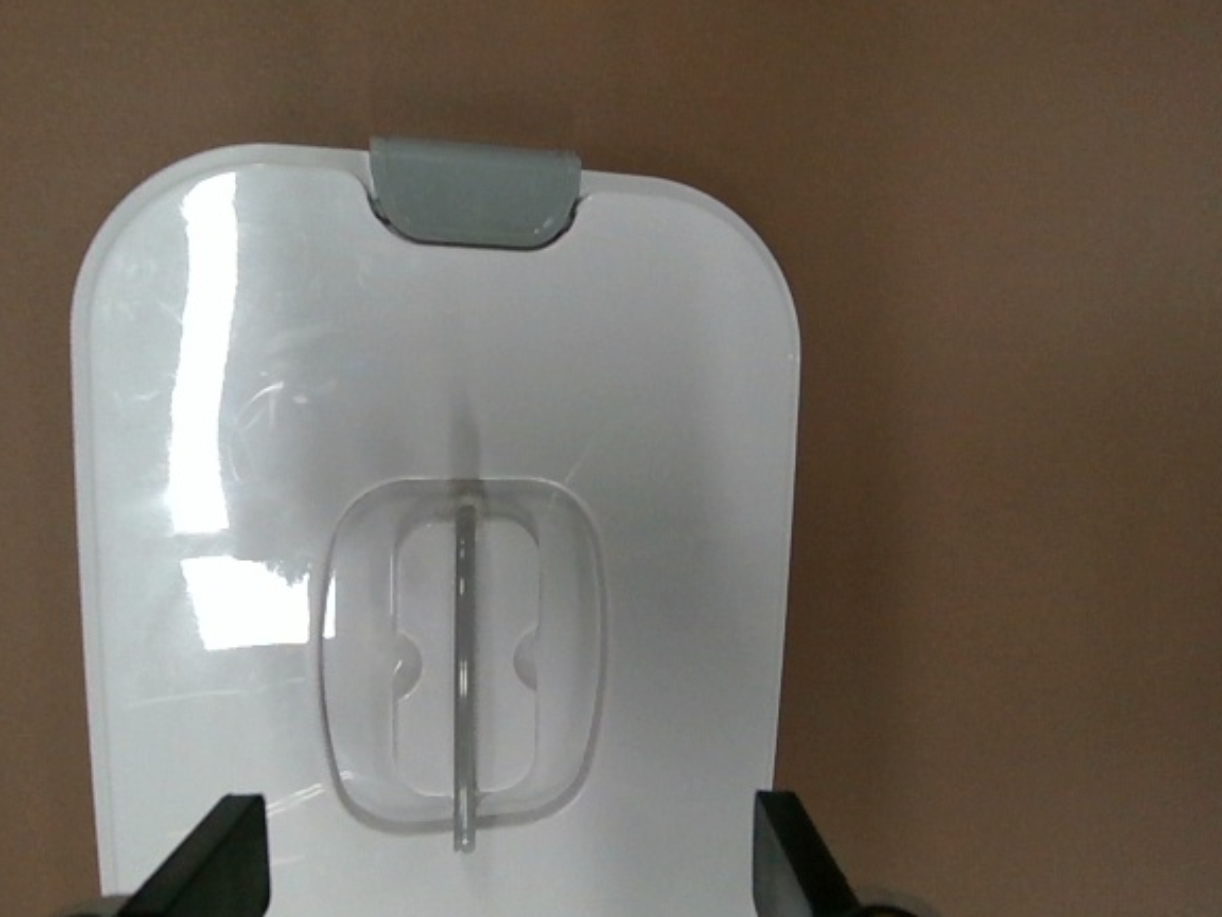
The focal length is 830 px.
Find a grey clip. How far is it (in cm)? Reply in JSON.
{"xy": [457, 194], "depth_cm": 25.1}
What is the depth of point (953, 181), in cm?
30.1
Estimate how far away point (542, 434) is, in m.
0.273
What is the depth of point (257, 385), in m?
0.250
